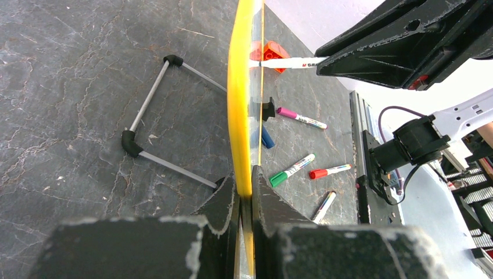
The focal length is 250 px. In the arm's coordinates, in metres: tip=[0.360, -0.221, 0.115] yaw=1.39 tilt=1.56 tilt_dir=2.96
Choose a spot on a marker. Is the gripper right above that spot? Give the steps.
Marker: at (281, 176)
Spot straight below the gripper: (176, 226)
Error right in the picture: about 0.127 m
Error up in the picture: about 0.091 m
Picture right, in the arm's axes = (cos(yaw), sin(yaw)) = (cos(1.39), sin(1.39)) = (0.180, 0.984)
Picture up, in the arm's axes = (-sin(yaw), cos(yaw)) = (-0.984, 0.180)
Move = error right * picture right + error up * picture up = 0.127 * (0.180, 0.984) + 0.091 * (-0.984, 0.180) = (-0.067, 0.141) m
Target = tip + move = (0.360, -0.221) + (-0.067, 0.141) = (0.293, -0.080) m
Length of the move = sqrt((-0.067)^2 + 0.141^2) = 0.156 m
Lined up (within 0.02 m)? 0.156 >= 0.02, so no
